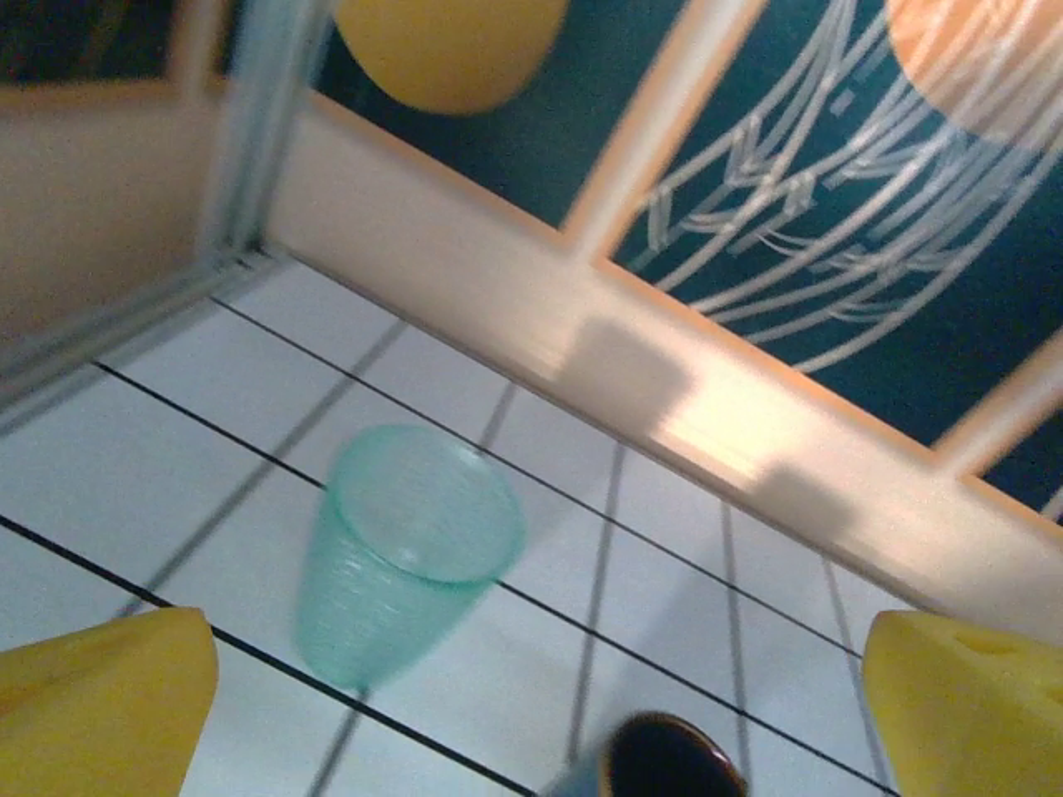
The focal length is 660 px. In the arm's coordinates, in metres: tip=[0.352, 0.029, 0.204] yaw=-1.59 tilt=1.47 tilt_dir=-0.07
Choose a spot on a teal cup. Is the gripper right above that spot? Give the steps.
Teal cup: at (406, 548)
Where the gripper would land: below the picture
Gap right in the picture ~ 0.008 m
Gap up in the picture ~ 0.139 m
Picture right, in the arm's axes = (cos(yaw), sin(yaw)) = (cos(-1.59), sin(-1.59)) = (-0.019, -1.000)
Picture up, in the arm's axes = (-sin(yaw), cos(yaw)) = (1.000, -0.019)
Move = gap right * picture right + gap up * picture up = 0.008 * (-0.019, -1.000) + 0.139 * (1.000, -0.019) = (0.139, -0.011) m
Target = tip + move = (0.352, 0.029) + (0.139, -0.011) = (0.491, 0.018) m
Length of the move = sqrt(0.139**2 + (-0.011)**2) = 0.139 m
Lined up (within 0.02 m)? 0.139 >= 0.02, so no
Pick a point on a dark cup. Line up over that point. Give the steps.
Dark cup: at (665, 767)
Where the gripper would land: below the picture
Gap right in the picture ~ 0.123 m
Gap up in the picture ~ 0.073 m
Picture right, in the arm's axes = (cos(yaw), sin(yaw)) = (cos(-1.59), sin(-1.59)) = (-0.019, -1.000)
Picture up, in the arm's axes = (-sin(yaw), cos(yaw)) = (1.000, -0.019)
Move = gap right * picture right + gap up * picture up = 0.123 * (-0.019, -1.000) + 0.073 * (1.000, -0.019) = (0.071, -0.124) m
Target = tip + move = (0.352, 0.029) + (0.071, -0.124) = (0.423, -0.095) m
Length of the move = sqrt(0.071**2 + (-0.124)**2) = 0.143 m
Lined up before the move (within 0.02 m)? 0.143 >= 0.02, so no
